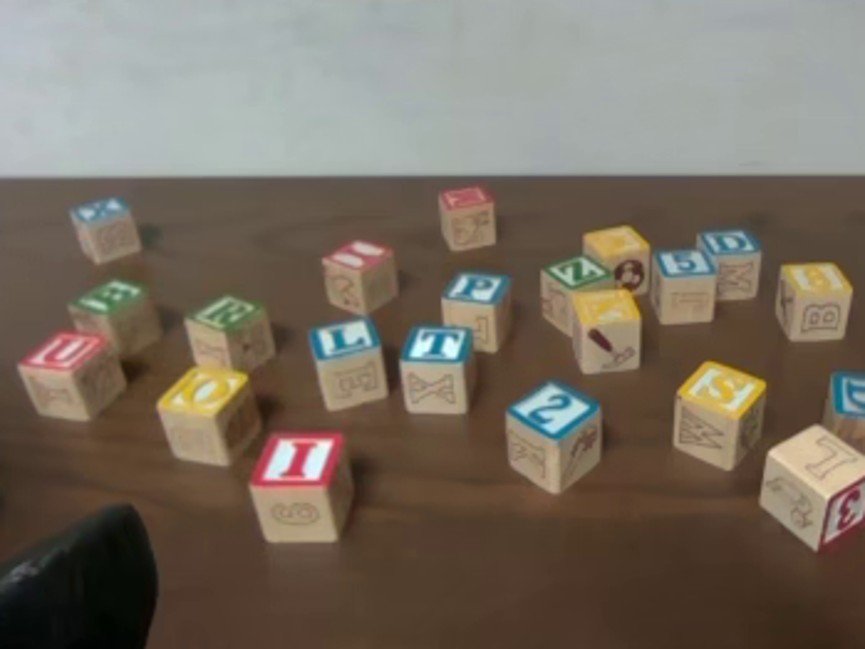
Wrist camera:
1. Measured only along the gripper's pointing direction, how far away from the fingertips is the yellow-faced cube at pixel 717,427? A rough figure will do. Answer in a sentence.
The yellow-faced cube at pixel 717,427 is 213 mm ahead.
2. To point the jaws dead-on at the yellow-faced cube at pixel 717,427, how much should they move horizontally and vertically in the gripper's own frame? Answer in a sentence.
You'd move 69 mm to the right and 125 mm down.
